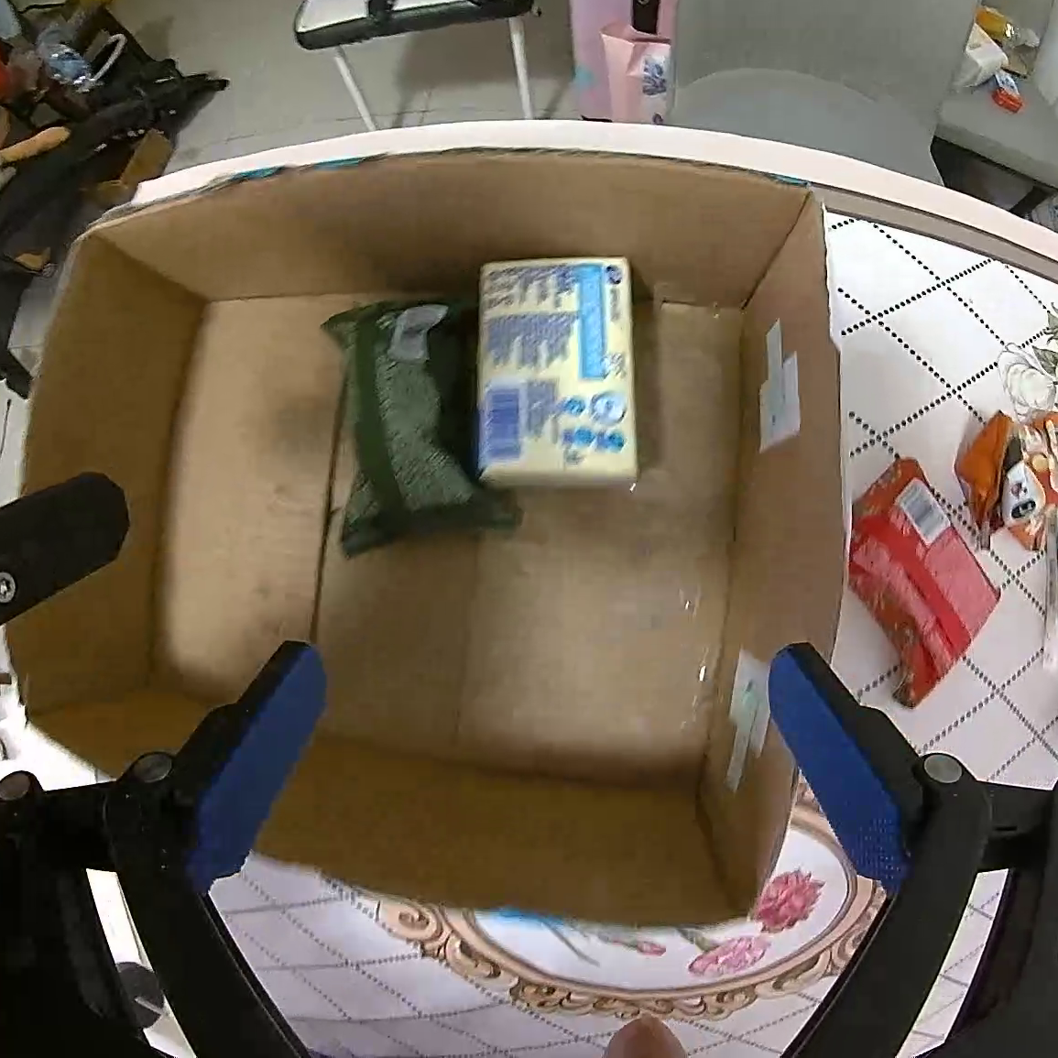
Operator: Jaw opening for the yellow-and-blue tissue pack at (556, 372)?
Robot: 2.4 inches
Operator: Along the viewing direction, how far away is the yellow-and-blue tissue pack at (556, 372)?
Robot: 8.3 inches
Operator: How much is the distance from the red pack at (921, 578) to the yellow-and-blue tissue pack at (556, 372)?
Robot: 7.4 inches
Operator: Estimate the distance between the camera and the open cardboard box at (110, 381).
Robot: 8.9 inches
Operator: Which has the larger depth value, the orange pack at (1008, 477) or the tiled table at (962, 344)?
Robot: the tiled table
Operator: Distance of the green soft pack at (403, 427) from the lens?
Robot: 8.8 inches
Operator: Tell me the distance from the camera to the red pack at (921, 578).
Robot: 8.4 inches
